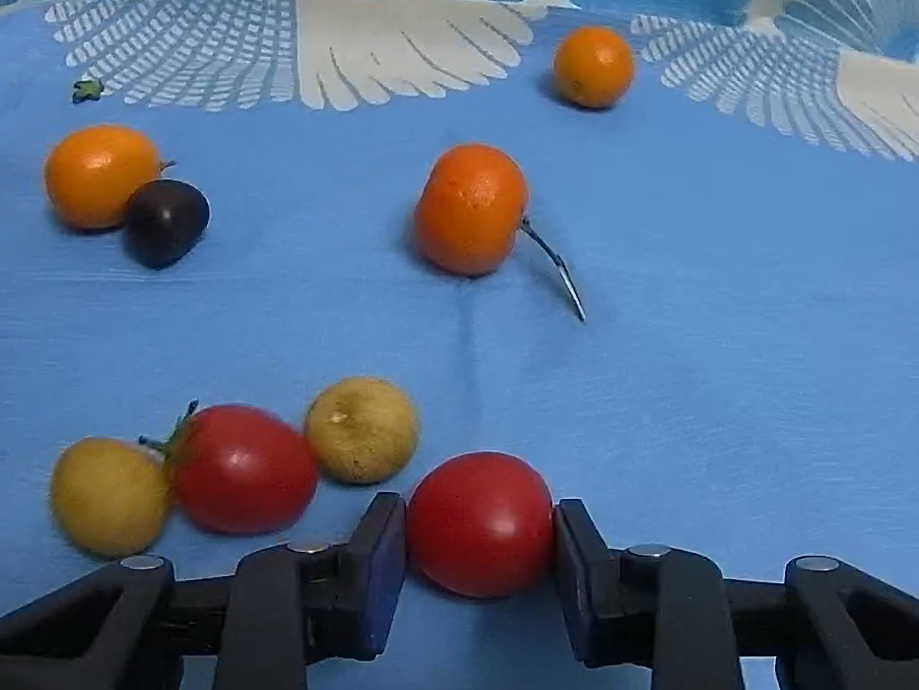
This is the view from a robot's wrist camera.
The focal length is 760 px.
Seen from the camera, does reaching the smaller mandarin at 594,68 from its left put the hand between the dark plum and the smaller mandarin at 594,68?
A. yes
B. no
A
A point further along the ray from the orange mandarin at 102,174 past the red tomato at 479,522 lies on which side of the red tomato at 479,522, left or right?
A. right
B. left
A
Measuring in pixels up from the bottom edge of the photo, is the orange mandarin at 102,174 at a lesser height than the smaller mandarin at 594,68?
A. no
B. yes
B
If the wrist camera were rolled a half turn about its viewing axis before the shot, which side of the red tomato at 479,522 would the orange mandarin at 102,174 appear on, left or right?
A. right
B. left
A
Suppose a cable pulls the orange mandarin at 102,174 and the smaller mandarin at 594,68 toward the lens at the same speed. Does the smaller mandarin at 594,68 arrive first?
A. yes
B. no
B
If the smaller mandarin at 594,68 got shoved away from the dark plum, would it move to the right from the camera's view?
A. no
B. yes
B
